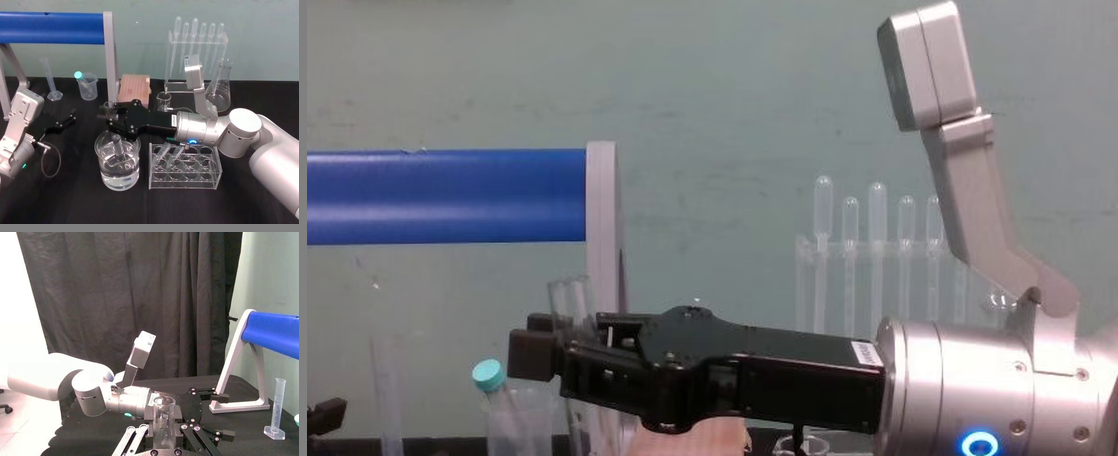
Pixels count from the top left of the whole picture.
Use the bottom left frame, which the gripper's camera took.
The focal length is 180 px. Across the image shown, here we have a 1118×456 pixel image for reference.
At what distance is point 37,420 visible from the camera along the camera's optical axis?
1.581 m

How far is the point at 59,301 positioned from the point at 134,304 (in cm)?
48.4

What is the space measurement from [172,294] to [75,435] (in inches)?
33.62

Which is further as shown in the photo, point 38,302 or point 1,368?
point 38,302

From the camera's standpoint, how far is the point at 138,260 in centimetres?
108.2

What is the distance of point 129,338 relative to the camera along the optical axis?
3.967 feet

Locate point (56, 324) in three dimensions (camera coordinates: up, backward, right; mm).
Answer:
(151, -1206, -626)

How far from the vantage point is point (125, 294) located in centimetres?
113.8

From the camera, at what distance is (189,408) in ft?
1.060

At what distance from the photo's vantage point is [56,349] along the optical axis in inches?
49.83

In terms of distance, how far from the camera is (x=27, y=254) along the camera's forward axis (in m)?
1.116

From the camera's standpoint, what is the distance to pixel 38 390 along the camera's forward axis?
1.192 ft

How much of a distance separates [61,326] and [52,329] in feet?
0.258

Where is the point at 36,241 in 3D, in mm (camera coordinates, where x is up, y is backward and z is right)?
(636, -1098, -693)

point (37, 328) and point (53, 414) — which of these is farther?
point (53, 414)

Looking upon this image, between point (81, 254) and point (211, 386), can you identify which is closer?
point (211, 386)

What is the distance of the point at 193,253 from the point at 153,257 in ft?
0.949
